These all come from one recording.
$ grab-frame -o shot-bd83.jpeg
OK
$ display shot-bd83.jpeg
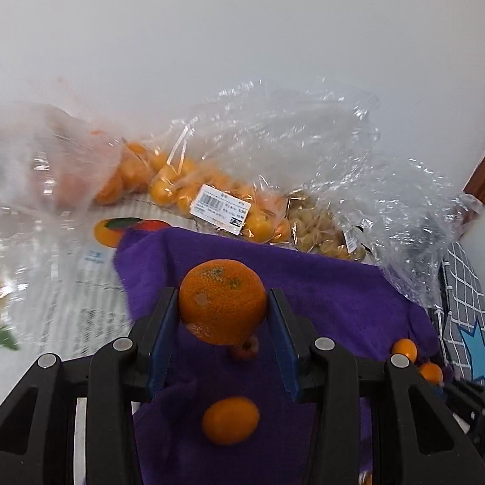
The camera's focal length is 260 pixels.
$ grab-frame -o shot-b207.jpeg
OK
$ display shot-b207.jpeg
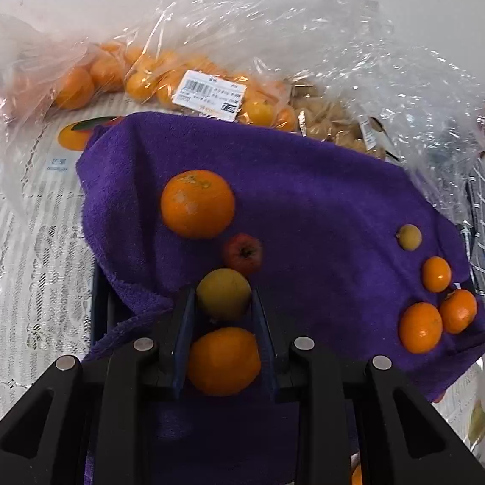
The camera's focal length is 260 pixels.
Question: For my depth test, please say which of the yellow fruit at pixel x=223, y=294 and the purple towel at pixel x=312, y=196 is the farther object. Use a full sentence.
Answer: Of the pair the yellow fruit at pixel x=223, y=294 and the purple towel at pixel x=312, y=196, the one farther out is the purple towel.

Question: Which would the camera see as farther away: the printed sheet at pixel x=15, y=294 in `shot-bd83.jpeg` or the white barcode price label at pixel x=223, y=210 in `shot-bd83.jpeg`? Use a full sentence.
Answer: Between the white barcode price label at pixel x=223, y=210 in `shot-bd83.jpeg` and the printed sheet at pixel x=15, y=294 in `shot-bd83.jpeg`, the one that lies farther from the camera is the white barcode price label.

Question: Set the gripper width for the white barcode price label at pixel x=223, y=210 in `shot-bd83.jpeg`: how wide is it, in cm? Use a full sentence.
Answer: Side to side, the width of the white barcode price label at pixel x=223, y=210 in `shot-bd83.jpeg` is about 4 centimetres.

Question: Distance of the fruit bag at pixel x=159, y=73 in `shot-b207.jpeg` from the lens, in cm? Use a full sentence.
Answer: The camera is separated from the fruit bag at pixel x=159, y=73 in `shot-b207.jpeg` by 20 centimetres.

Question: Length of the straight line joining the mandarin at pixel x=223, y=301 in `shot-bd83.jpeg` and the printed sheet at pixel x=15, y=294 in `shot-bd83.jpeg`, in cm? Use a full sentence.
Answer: Going straight from the mandarin at pixel x=223, y=301 in `shot-bd83.jpeg` to the printed sheet at pixel x=15, y=294 in `shot-bd83.jpeg` covers 17 centimetres.

